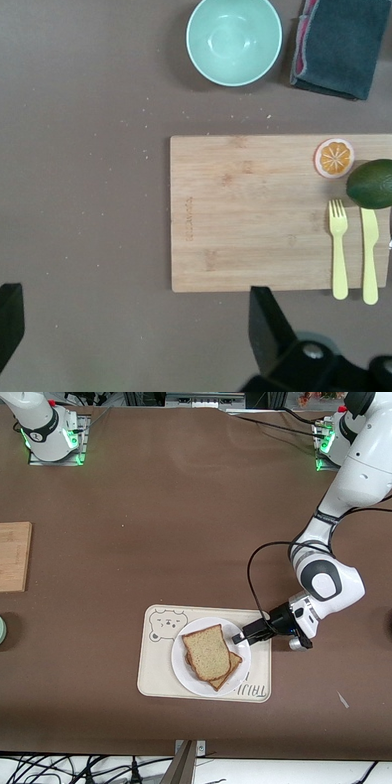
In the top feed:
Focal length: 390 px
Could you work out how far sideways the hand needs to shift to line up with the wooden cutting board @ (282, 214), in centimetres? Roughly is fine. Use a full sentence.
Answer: Taken left-right from the claw, the wooden cutting board @ (282, 214) is located 19 centimetres to the right.
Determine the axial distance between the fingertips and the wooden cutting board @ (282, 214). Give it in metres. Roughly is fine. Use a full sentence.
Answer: The remaining forward travel before the fingers are even with the wooden cutting board @ (282, 214) is 0.39 metres.
